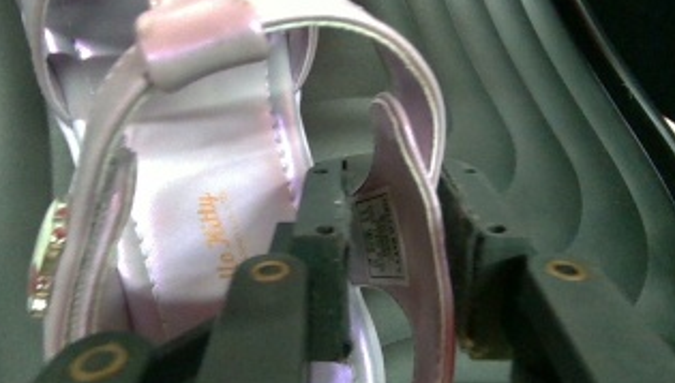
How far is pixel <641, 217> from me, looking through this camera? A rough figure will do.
16cm
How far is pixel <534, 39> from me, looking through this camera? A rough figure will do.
18cm
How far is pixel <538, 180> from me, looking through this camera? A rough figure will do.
16cm
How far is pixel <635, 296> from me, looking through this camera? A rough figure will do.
15cm
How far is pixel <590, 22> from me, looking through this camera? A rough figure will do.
18cm
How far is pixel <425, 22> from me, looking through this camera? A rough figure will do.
17cm
